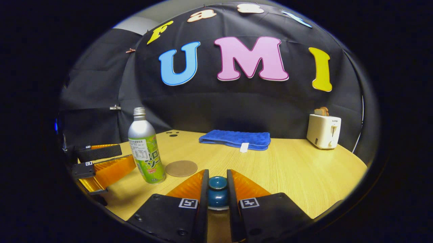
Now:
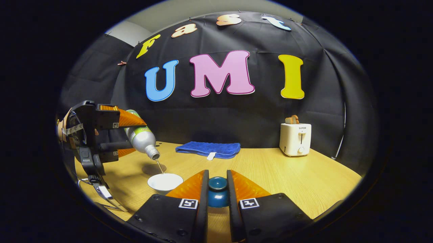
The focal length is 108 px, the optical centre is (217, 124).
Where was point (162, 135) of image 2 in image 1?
[182, 122]
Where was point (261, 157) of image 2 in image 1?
[294, 148]
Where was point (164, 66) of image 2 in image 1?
[183, 48]
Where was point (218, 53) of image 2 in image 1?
[247, 37]
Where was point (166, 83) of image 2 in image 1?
[187, 66]
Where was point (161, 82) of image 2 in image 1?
[180, 64]
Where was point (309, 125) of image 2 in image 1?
[339, 119]
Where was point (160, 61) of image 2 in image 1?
[177, 44]
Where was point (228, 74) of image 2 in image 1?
[260, 58]
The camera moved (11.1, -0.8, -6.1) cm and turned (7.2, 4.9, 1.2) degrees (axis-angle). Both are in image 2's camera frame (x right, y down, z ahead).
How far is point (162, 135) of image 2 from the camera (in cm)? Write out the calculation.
Match in image 1: (182, 122)
Lens distortion: too large to triangulate
Depth by eye: about 80.5 cm
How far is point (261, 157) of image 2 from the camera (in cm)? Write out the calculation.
Match in image 1: (294, 148)
Lens distortion: too large to triangulate
Depth by eye: about 46.7 cm
